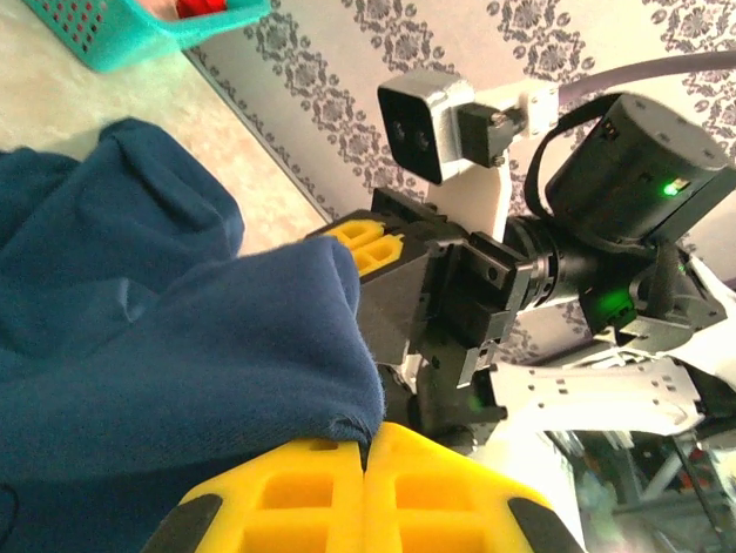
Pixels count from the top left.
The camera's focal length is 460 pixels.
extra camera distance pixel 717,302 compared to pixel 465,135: 5 in
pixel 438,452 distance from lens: 3 in
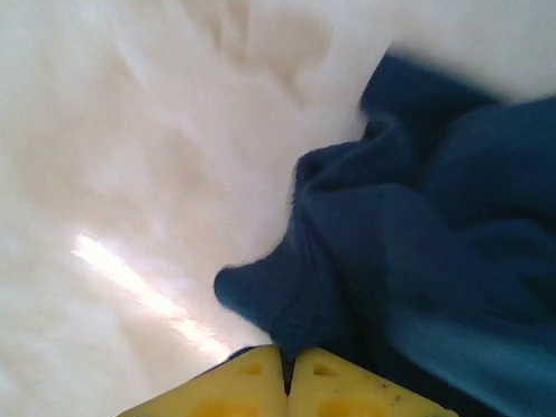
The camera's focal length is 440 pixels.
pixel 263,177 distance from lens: 6 in
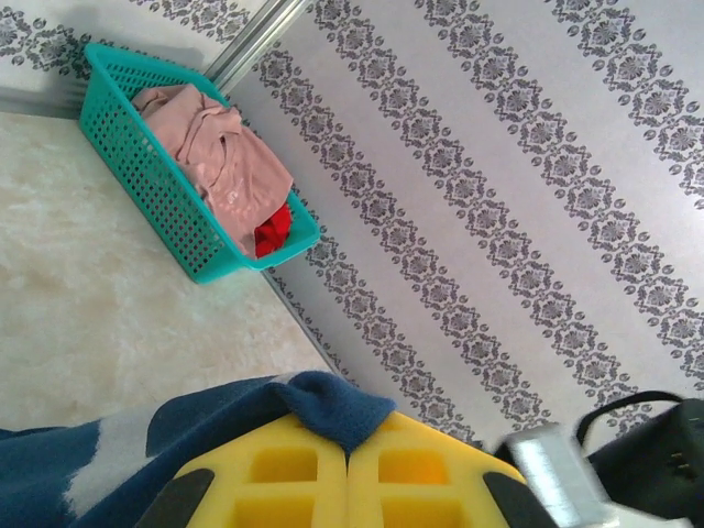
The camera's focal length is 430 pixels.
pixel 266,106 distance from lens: 30 in
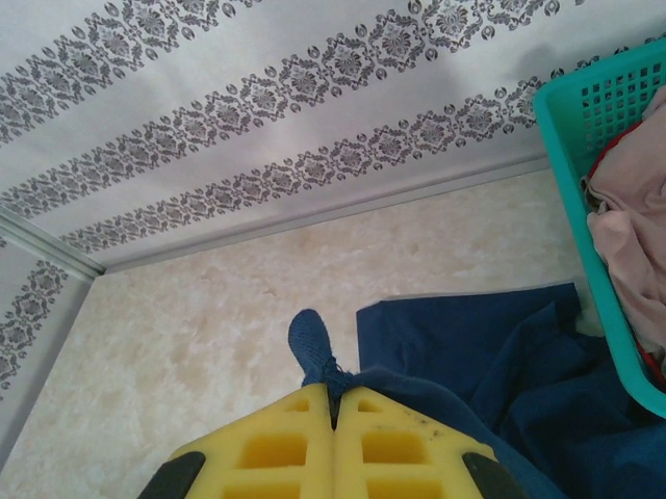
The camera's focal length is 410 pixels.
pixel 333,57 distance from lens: 18 in
